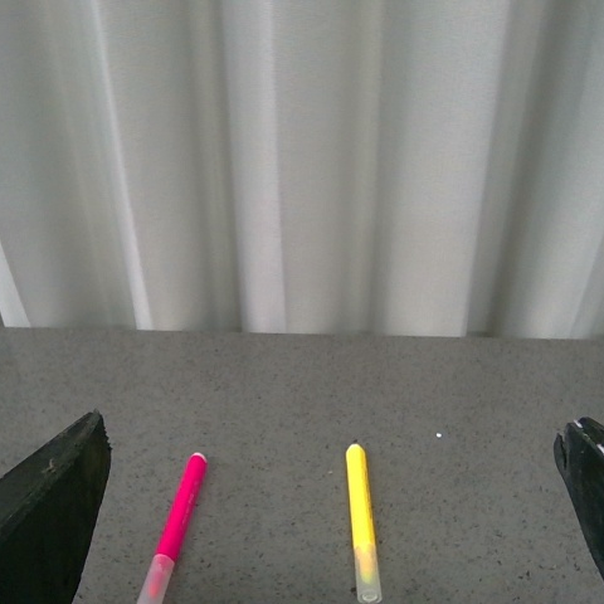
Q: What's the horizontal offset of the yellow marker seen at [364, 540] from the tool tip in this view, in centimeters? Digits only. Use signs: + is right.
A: +4.4
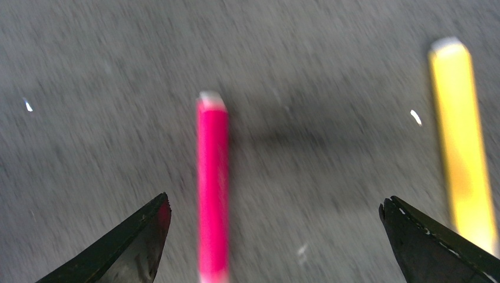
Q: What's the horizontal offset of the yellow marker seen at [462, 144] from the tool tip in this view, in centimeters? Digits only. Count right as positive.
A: +10.6
